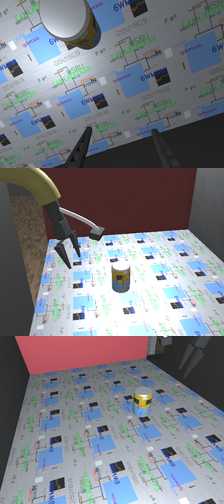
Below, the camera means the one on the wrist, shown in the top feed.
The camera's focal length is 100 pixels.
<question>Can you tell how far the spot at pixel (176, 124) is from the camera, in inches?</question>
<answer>Around 11.2 in.</answer>
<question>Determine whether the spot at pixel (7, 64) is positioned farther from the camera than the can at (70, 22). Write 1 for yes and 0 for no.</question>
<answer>1</answer>
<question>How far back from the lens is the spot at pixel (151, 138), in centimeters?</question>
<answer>That's 49.5 cm.</answer>
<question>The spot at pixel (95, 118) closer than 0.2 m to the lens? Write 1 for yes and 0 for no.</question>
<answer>0</answer>
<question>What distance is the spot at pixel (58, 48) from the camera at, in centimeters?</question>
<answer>The depth is 25.3 cm.</answer>
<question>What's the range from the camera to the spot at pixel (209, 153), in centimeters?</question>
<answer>I'd estimate 34.2 cm.</answer>
